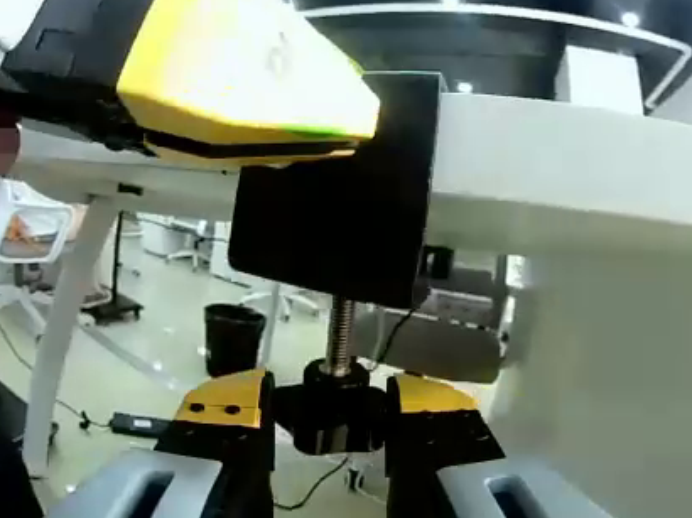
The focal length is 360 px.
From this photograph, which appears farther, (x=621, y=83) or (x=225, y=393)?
(x=621, y=83)

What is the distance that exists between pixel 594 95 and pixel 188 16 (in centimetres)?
370.0

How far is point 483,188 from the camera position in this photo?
0.07 meters

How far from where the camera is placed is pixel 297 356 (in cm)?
187.4

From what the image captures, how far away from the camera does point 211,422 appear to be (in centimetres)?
7.8

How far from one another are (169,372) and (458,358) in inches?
44.85

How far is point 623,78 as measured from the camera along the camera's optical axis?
2.35 meters

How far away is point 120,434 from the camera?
2.705 ft

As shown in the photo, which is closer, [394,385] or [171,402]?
[394,385]

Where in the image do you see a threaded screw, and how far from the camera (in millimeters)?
(338, 323), 98 millimeters

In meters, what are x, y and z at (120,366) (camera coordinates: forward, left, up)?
(1.216, 0.916, -0.490)

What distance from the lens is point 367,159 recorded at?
0.240 feet

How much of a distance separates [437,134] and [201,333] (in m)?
2.04

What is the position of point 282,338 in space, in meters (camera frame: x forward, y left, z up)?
(2.139, 0.383, -0.497)

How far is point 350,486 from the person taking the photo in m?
0.87

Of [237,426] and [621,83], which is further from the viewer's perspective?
[621,83]

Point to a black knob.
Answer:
[331, 410]

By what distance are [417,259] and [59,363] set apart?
767 millimetres

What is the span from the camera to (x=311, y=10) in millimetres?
2981
